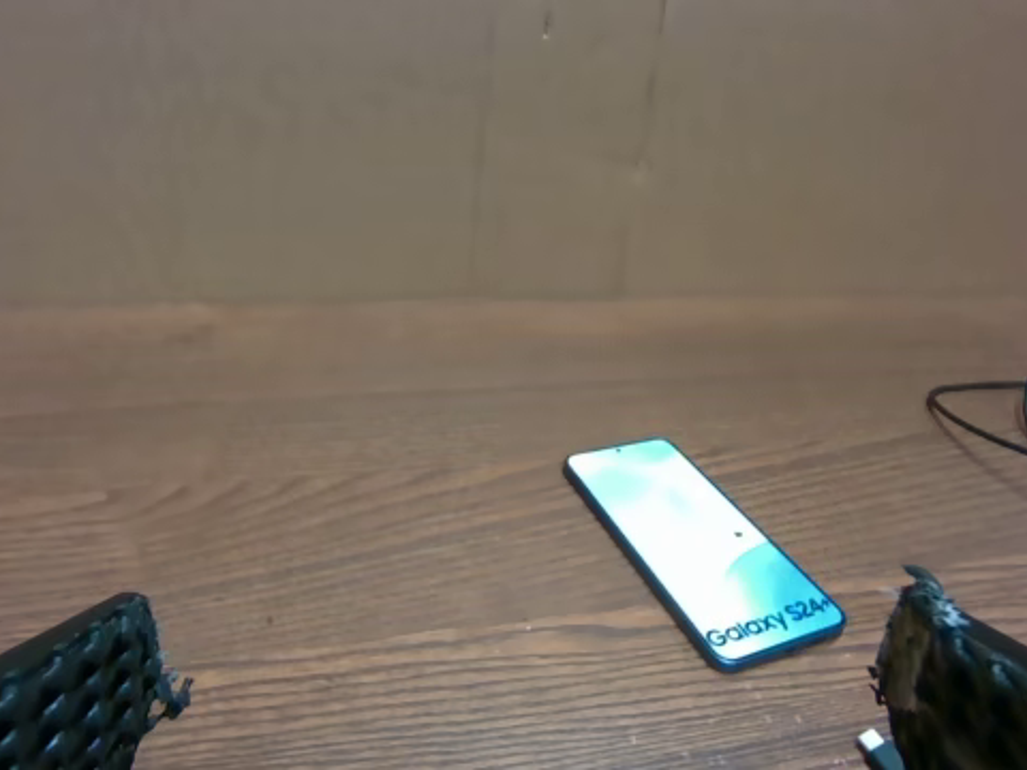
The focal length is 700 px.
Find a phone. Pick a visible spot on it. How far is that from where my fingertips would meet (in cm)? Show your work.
Where the fingertips would meet: pixel (493, 632), depth ~ 9.5 cm
Phone: pixel (752, 610), depth ~ 32.2 cm
Forward = object depth - fingertip depth = 32.2 - 9.5 = 22.7 cm
Right of the fingertips ~ 11.8 cm
Down from the fingertips ~ 7.0 cm
Total distance = sqrt(forward**2 + right**2 + down**2) = sqrt(22.7**2 + 11.8**2 + 7.0**2) = 26.5 cm
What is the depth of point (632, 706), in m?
0.282
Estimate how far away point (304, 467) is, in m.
0.400
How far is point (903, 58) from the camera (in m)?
0.632
